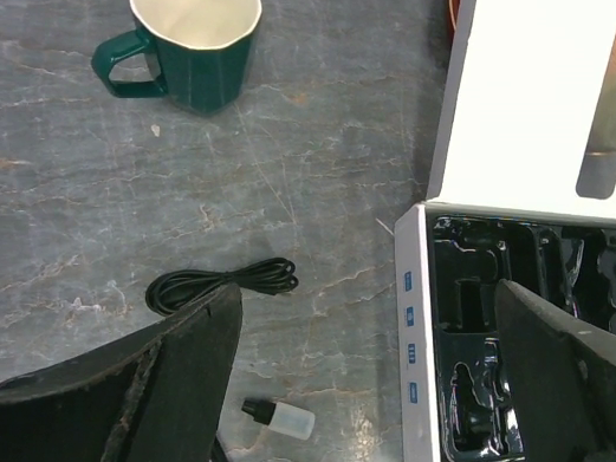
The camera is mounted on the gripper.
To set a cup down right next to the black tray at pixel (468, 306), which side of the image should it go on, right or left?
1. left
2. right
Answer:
2
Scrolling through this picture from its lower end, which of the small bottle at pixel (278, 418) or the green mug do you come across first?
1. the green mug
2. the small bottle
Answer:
2
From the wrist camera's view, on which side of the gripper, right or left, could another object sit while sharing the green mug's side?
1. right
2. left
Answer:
2
